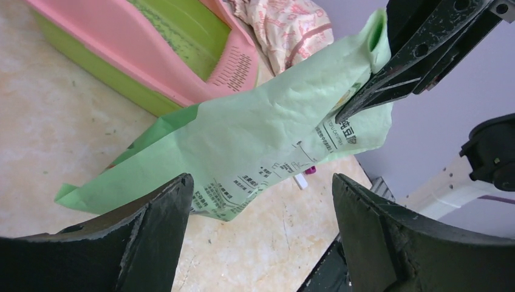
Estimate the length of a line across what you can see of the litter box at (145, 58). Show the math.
Physical size ≈ 33.0 cm
Edge pixels: (69, 58), (258, 58)
Size in pixels = 258 - 69 = 189 px
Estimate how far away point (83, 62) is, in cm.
38.6
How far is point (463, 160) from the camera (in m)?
0.412
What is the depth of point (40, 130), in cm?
33.4
